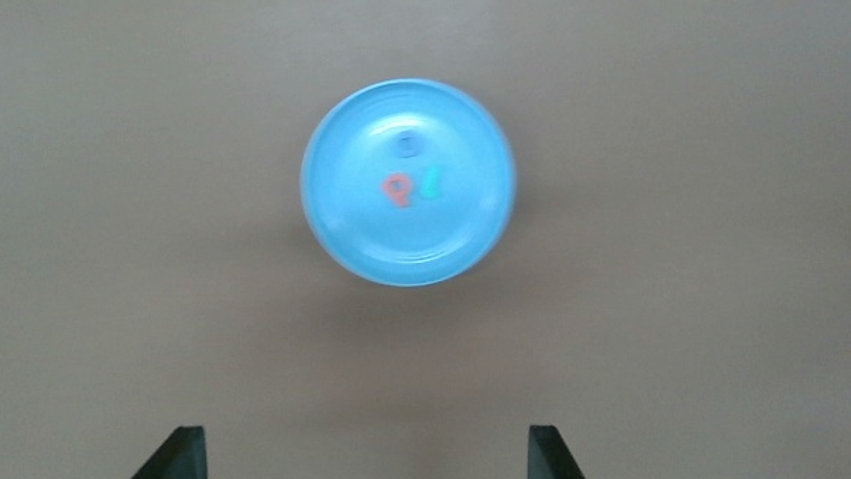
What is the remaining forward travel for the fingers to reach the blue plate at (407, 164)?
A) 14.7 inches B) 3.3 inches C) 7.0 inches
A

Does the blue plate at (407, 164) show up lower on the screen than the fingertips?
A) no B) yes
A

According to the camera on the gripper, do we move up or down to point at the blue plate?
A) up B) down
A

